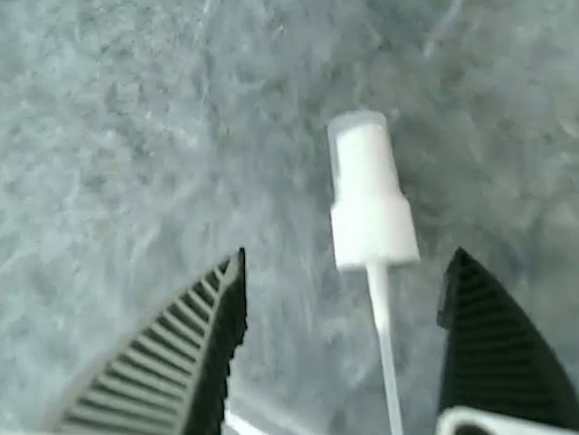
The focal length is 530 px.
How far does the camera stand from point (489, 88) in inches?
6.49

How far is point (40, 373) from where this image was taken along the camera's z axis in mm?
183

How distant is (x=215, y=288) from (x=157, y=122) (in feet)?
0.269

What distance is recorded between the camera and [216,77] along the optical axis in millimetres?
178

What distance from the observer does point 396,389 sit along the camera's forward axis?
167mm

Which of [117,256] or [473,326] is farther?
[117,256]

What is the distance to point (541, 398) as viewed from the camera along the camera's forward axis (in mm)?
85

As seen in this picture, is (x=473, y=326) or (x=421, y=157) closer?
(x=473, y=326)

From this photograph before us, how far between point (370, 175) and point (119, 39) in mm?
101

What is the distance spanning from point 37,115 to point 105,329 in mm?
78

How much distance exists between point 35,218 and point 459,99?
14.8cm

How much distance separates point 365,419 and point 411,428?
0.014m

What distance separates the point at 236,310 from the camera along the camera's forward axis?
0.401 ft

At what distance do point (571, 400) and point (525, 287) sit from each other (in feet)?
0.274

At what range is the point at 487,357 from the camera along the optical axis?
95 millimetres

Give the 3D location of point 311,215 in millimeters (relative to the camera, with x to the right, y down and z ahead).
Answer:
(7, -1, 172)

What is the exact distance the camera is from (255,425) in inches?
6.82

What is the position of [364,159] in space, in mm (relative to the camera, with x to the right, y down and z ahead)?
(22, -17, 150)

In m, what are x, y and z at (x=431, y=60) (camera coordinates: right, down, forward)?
(0.046, -0.051, 0.168)

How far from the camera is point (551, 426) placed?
7.9cm

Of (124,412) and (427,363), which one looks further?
(427,363)
